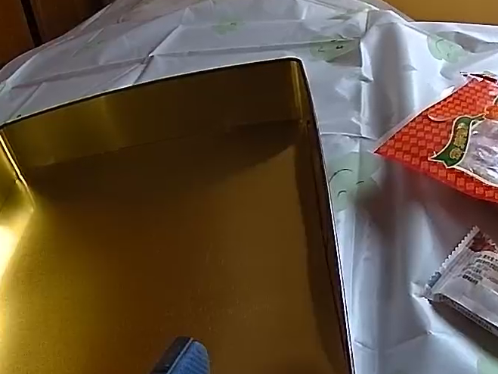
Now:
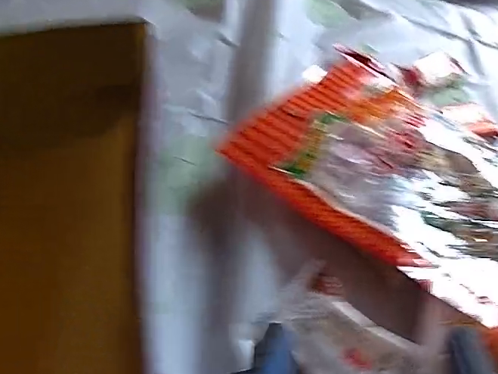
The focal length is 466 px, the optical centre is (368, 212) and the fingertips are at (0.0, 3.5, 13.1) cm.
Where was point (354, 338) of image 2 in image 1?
out of view
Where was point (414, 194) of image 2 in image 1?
out of view
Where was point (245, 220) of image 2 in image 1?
[408, 204]
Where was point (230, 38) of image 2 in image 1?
[367, 76]
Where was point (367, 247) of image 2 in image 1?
out of view
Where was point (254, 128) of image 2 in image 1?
[405, 134]
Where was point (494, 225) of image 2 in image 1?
out of view
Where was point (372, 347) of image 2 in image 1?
out of view
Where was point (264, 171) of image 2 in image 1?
[421, 163]
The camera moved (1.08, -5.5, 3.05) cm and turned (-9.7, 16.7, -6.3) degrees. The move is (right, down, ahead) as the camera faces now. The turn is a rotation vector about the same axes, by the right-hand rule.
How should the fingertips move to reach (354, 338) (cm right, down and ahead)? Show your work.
In image 1: out of view, so can't triangulate
Depth by eye ≈ 20.0 cm
Right of the camera = (x - centre x) · depth / focal length = (354 - 368) · 20.0 / 466 = -0.6 cm
Down from the camera = (y - centre y) · depth / focal length = (338 - 212) · 20.0 / 466 = 5.4 cm
Offset = (right, down, depth) - fingertips = (-0.6, 5.4, 20.0) - (0.0, 3.5, 13.1) = (-0.6, 1.9, 6.9) cm
Between the fingers? no
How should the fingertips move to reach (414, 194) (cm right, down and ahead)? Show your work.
In image 1: out of view, so can't triangulate
Depth by eye ≈ 24.1 cm
Right of the camera = (x - centre x) · depth / focal length = (414 - 368) · 24.1 / 466 = 2.4 cm
Down from the camera = (y - centre y) · depth / focal length = (194 - 212) · 24.1 / 466 = -0.9 cm
Offset = (right, down, depth) - fingertips = (2.4, -0.9, 24.1) - (0.0, 3.5, 13.1) = (2.4, -4.4, 11.0) cm
Between the fingers? no
